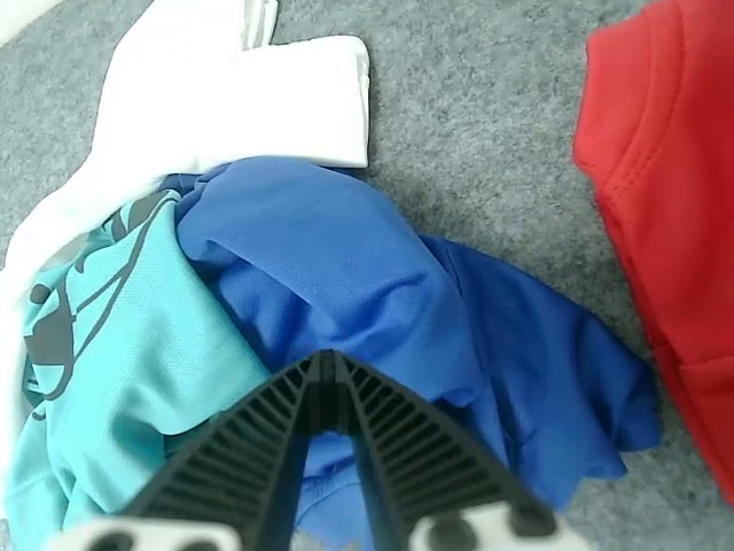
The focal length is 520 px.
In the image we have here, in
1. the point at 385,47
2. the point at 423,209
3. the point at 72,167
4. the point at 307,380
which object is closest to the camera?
the point at 307,380

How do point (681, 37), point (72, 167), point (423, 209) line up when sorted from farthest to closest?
point (72, 167), point (423, 209), point (681, 37)

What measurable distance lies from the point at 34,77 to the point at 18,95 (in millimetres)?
21

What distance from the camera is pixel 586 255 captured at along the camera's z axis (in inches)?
7.46

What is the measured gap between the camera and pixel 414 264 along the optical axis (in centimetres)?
16.5

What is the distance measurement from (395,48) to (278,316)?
0.471 ft

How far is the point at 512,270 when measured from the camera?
0.634 feet

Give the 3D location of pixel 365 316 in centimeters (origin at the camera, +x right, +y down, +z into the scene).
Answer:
(0.0, 1.4, 17.6)

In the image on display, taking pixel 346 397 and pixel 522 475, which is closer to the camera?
pixel 346 397

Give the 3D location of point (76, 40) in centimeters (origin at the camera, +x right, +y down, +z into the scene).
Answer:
(-21.1, -17.2, 37.9)

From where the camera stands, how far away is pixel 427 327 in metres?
0.161

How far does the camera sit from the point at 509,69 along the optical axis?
0.219 meters

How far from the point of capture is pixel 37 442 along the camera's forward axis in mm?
238

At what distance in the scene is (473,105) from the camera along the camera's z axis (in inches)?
8.80

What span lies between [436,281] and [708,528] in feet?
0.368

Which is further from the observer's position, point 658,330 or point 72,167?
point 72,167

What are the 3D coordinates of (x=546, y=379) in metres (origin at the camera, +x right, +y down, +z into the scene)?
(0.059, 0.033, 0.168)

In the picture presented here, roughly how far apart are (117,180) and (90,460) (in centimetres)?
13.2

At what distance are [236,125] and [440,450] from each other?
0.195 m

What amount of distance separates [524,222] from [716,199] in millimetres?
65

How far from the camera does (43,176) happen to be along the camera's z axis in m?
0.363

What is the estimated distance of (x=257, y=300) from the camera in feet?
0.620

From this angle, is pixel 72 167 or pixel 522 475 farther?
pixel 72 167
